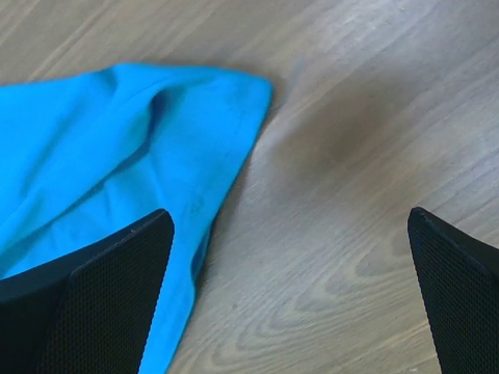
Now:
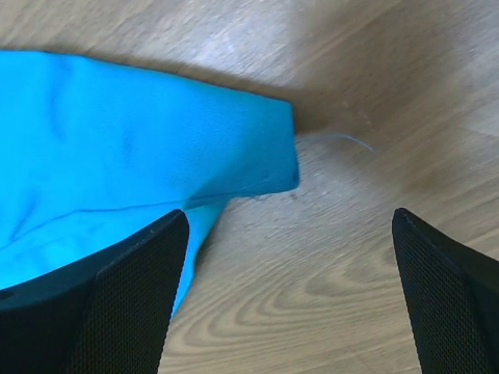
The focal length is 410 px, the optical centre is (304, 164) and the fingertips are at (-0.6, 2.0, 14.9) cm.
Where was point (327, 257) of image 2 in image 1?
[312, 274]
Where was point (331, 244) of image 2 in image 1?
[314, 262]
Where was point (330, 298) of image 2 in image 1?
[316, 313]
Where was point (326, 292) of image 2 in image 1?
[313, 308]
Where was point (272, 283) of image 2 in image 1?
[267, 304]
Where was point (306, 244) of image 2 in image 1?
[294, 264]
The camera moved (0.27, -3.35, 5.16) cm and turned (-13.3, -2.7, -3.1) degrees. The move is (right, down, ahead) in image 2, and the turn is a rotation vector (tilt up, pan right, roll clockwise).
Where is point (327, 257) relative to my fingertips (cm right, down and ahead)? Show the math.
Same point in image 1: (312, 274)
Lens distortion: small
Corrected for the turn = (312, 274) rotated by (13.3, 2.7, 3.1) degrees = (328, 177)
Shift in y = 177 - 257 = -80 px
Pixels from centre = 177 - 164 = 13 px
Depth = (focal length · move down - pixels from centre · move ahead) / shift = (410 · (-3.35) - 13 · 5.16) / (-80) = (-1373.5 - 67.08) / (-80) = -1440.58 / (-80) = 18.0 cm
Right of the camera = (x - centre x) · depth / focal length = (327 - 304) · 18.0 / 410 = 1.0 cm
Down from the camera = (y - centre y) · depth / focal length = (257 - 164) · 18.0 / 410 = 4.1 cm
Offset = (right, down, depth) - fingertips = (1.0, 4.1, 18.0) - (-0.6, 2.0, 14.9) = (1.6, 2.1, 3.1) cm
Between the fingers? no
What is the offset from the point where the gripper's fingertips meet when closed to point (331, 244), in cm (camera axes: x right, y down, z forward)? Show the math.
Same point in image 1: (314, 262)
Lens distortion: small
Corrected for the turn = (314, 262) rotated by (13.3, 2.7, 3.1) degrees = (330, 166)
Shift in y = 166 - 244 = -78 px
Pixels from centre = 166 - 164 = 2 px
Depth = (focal length · move down - pixels from centre · move ahead) / shift = (410 · (-3.35) - 2 · 5.16) / (-78) = (-1373.5 - 10.32) / (-78) = -1383.82 / (-78) = 17.7 cm
Right of the camera = (x - centre x) · depth / focal length = (331 - 304) · 17.7 / 410 = 1.2 cm
Down from the camera = (y - centre y) · depth / focal length = (244 - 164) · 17.7 / 410 = 3.5 cm
Offset = (right, down, depth) - fingertips = (1.2, 3.5, 17.7) - (-0.6, 2.0, 14.9) = (1.8, 1.5, 2.8) cm
Between the fingers? no
